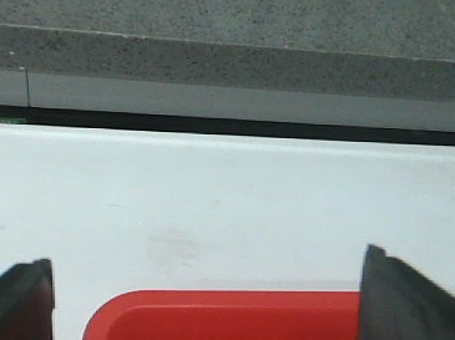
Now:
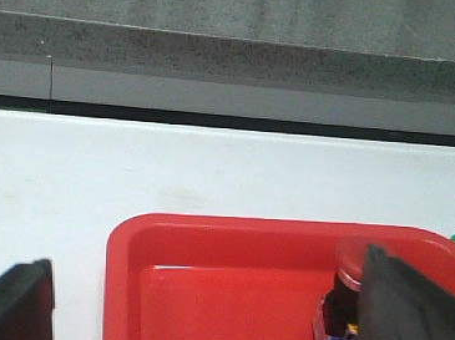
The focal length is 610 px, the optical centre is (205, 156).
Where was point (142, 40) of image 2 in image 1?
[128, 48]
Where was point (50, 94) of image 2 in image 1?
[28, 101]
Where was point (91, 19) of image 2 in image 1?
[68, 25]
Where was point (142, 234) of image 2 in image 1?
[125, 318]
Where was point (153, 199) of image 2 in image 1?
[142, 247]
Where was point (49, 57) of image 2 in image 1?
[22, 69]
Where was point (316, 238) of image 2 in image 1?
[321, 315]
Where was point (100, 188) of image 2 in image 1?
[82, 234]
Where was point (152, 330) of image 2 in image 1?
out of view
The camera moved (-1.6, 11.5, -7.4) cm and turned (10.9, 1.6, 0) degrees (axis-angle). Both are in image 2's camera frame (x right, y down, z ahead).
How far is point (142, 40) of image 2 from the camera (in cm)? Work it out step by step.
Same point in image 1: (128, 48)
Lens distortion: small
Corrected for the turn = (128, 48) rotated by (-10.9, -1.6, 0) degrees = (112, 165)
Shift in y = 165 - 40 = 125 px
Pixels from centre = 165 - 156 = 9 px
Depth = (focal length * move down - pixels from centre * move ahead) / shift = (610 * 11.5 - 9 * (-7.4)) / 125 = (7015 - (-66.6)) / 125 = 7081.6 / 125 = 56.7 cm
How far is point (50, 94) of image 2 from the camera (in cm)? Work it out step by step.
Same point in image 1: (28, 101)
Lens distortion: small
Corrected for the turn = (28, 101) rotated by (-10.9, -1.6, 0) degrees = (9, 217)
Shift in y = 217 - 94 = 123 px
Pixels from centre = 217 - 156 = 61 px
Depth = (focal length * move down - pixels from centre * move ahead) / shift = (610 * 11.5 - 61 * (-7.4)) / 123 = (7015 - (-451.4)) / 123 = 7466.4 / 123 = 60.7 cm
